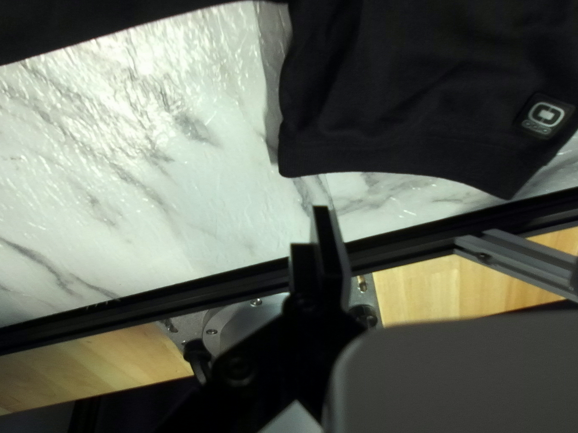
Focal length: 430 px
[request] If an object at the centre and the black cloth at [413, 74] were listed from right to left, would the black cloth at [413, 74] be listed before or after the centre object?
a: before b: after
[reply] a: before
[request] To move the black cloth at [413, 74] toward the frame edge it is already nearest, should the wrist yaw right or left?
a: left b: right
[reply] a: left
